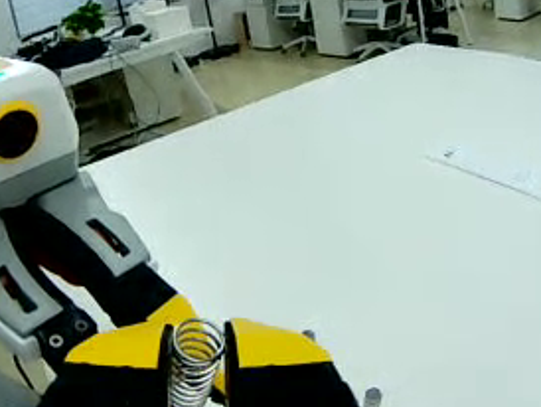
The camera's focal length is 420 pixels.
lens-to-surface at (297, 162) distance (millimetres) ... 659
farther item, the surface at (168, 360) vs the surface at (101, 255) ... surface at (101, 255)
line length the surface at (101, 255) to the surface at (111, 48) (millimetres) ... 2294
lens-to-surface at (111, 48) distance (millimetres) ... 2118
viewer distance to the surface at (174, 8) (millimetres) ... 2267
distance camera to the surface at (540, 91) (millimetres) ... 738
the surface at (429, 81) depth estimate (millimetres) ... 892
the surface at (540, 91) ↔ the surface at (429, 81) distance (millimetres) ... 270
